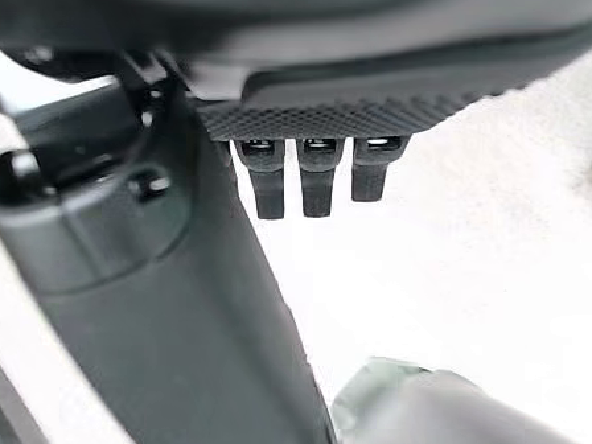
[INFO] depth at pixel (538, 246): 41.4 centimetres
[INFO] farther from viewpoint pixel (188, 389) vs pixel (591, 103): Pixel (591, 103)
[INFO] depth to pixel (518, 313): 39.8 centimetres
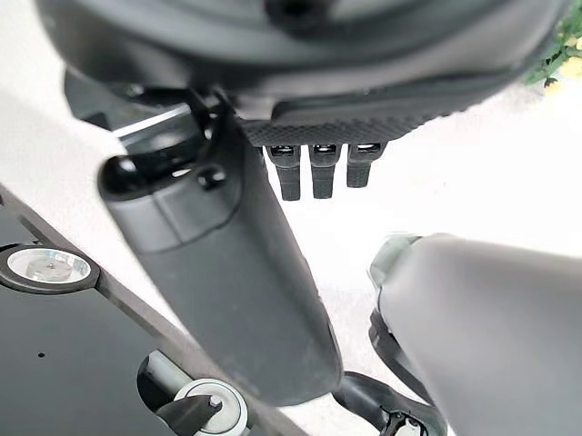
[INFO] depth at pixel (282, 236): 6.8 centimetres
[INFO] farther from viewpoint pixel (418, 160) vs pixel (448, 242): Pixel (418, 160)
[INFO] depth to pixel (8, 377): 39.4 centimetres
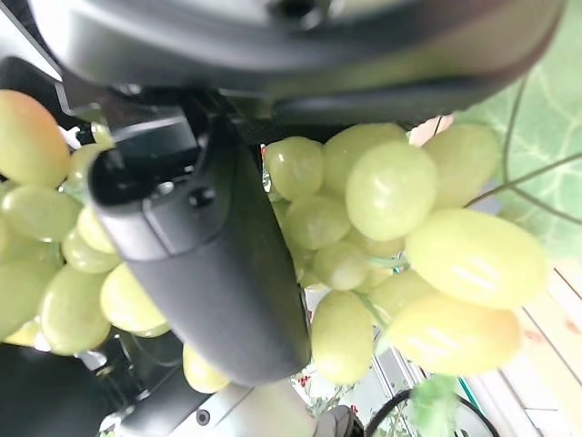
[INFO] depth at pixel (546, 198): 9.4 centimetres
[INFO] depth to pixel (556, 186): 9.2 centimetres
